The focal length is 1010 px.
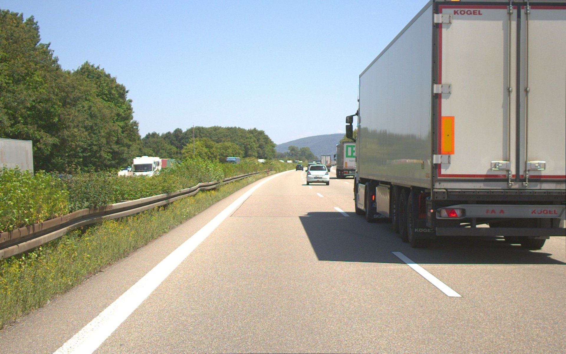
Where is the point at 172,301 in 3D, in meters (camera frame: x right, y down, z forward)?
(-1.20, 1.40, 11.12)

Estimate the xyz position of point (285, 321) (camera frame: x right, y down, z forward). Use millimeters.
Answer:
(43, 1426, 9759)

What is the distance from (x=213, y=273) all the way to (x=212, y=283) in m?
1.37

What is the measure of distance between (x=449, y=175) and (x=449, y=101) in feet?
3.44

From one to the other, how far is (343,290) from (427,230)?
215 inches

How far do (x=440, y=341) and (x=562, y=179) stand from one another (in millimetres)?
6011

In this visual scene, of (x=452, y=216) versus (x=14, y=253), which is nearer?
(x=14, y=253)

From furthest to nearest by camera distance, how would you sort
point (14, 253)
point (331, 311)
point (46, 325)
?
point (14, 253)
point (331, 311)
point (46, 325)

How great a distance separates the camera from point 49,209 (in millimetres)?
12774

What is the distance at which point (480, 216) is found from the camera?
1384 cm

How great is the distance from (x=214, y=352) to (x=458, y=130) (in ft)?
21.6

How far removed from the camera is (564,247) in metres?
16.9

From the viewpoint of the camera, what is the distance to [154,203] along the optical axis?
80.3ft

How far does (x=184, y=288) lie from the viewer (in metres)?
12.4

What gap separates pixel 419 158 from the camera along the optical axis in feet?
58.1

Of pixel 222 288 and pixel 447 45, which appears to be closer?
pixel 222 288

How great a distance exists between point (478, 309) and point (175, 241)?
9655 millimetres

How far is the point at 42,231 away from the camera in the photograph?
504 inches

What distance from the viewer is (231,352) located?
814 cm

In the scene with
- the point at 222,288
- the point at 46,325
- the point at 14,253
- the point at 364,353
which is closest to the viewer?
the point at 364,353

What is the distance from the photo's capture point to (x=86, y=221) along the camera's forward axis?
651 inches

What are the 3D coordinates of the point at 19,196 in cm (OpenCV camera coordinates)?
(-309, 28, 1197)

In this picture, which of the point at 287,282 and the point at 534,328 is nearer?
the point at 534,328
